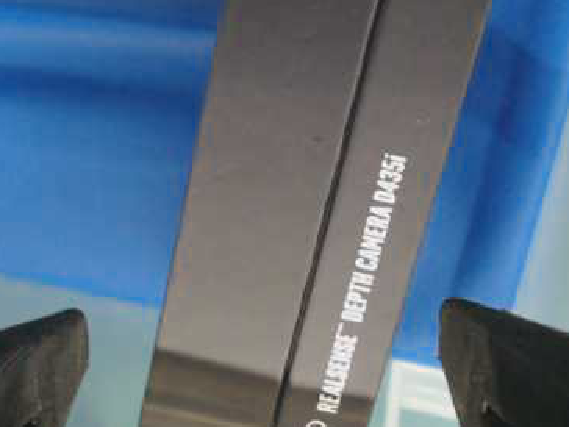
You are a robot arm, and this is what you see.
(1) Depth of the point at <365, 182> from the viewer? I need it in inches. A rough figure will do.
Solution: 8
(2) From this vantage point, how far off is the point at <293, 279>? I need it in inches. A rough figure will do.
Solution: 9
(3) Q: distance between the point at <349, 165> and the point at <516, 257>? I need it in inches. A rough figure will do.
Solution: 4
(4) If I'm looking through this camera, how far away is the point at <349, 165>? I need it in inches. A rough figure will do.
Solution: 8
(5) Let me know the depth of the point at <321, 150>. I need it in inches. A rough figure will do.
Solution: 8
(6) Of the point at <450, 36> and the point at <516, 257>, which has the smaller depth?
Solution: point at <450, 36>
